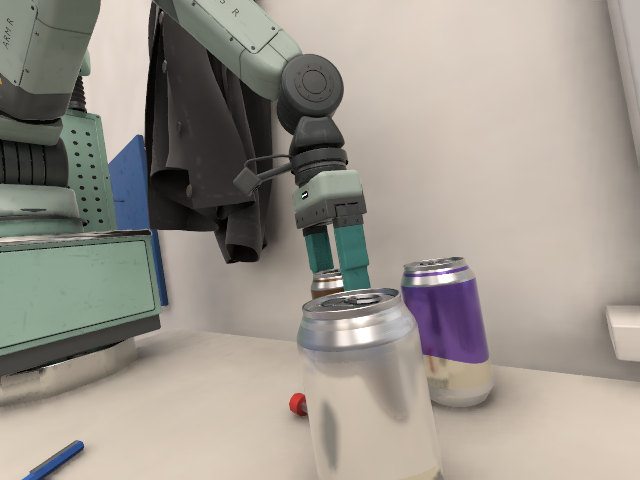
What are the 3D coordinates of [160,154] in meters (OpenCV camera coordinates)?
(-0.265, -0.142, 0.497)

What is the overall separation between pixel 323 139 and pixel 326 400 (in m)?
0.265

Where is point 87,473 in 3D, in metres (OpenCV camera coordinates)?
(-0.192, 0.192, 0.247)

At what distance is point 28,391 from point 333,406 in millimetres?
540

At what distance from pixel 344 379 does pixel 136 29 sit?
1214 millimetres

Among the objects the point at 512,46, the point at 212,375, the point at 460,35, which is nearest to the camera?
the point at 512,46

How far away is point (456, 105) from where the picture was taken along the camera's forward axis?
36.6 cm

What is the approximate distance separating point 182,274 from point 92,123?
0.430 m

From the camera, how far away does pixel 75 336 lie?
466 mm

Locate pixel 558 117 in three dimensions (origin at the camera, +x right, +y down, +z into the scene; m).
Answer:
(0.244, -0.125, 0.306)

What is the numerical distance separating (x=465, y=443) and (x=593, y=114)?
32.0cm

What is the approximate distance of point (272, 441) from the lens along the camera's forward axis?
0.815ft

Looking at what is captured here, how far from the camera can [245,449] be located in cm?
24.4

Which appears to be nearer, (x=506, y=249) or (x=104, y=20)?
(x=506, y=249)

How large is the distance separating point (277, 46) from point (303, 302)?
1.336 feet

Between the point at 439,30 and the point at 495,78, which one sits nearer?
the point at 495,78

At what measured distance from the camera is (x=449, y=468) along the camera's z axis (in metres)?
0.191

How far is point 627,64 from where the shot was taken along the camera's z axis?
0.246m

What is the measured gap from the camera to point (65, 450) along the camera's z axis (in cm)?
26.8

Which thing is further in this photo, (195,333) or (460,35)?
(195,333)

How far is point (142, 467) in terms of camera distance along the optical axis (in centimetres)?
24.3

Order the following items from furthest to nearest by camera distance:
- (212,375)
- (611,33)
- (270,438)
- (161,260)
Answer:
1. (161,260)
2. (212,375)
3. (611,33)
4. (270,438)

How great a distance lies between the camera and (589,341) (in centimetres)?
30.6
